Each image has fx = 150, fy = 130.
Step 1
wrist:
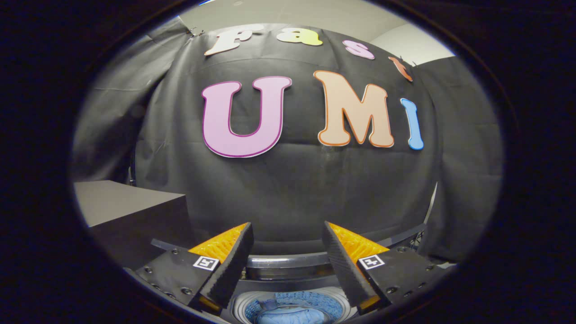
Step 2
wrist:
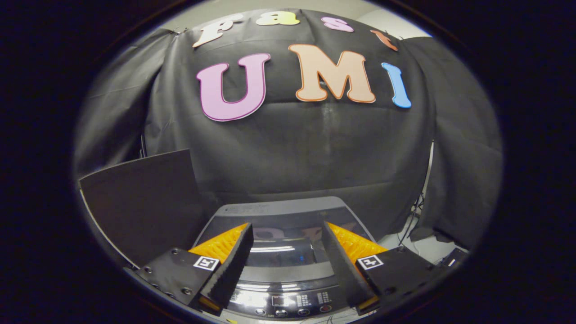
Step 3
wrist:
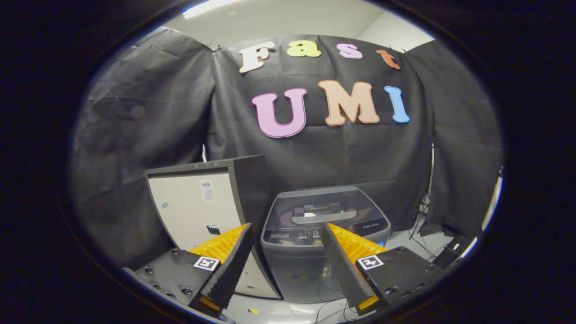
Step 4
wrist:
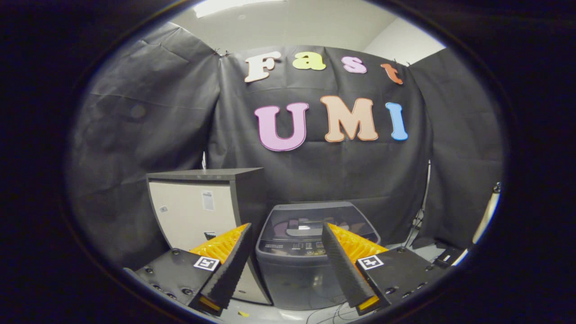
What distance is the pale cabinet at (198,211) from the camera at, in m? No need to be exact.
~0.32 m

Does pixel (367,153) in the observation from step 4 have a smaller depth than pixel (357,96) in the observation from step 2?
No

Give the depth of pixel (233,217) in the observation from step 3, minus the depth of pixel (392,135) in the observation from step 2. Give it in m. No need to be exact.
-0.21 m

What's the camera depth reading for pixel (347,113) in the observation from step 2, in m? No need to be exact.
~0.48 m

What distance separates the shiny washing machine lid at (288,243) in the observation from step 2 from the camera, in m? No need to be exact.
~0.26 m

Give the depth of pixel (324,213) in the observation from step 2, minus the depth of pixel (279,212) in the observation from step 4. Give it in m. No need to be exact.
-0.22 m

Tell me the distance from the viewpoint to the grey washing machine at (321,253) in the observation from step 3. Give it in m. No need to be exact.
~0.30 m

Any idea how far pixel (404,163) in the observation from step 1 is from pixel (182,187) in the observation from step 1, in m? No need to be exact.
~0.83 m

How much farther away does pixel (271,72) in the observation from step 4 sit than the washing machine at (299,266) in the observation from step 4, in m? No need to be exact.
~0.42 m

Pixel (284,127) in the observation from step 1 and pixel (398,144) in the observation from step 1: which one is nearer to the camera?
Pixel (284,127) in the observation from step 1

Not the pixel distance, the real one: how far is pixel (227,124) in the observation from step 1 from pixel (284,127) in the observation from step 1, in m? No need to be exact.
~0.17 m

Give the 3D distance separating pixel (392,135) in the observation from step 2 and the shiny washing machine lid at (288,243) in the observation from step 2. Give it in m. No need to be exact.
~0.61 m

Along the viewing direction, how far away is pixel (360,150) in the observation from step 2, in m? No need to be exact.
~0.53 m

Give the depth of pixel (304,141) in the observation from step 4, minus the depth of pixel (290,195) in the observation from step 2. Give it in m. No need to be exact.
0.20 m

